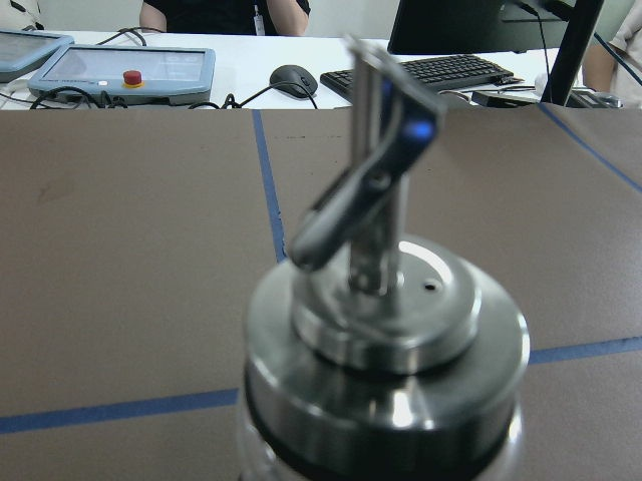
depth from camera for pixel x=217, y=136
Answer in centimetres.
Roughly 51.5 cm from the viewpoint.
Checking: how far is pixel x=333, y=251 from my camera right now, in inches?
Looks like 5.4 in.
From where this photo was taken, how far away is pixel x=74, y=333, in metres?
Its depth is about 0.293 m.
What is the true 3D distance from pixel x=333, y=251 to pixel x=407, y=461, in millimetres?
My estimate is 65 mm.
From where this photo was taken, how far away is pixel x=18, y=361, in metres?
Its depth is about 0.274 m.
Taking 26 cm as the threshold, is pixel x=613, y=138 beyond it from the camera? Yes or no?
Yes.
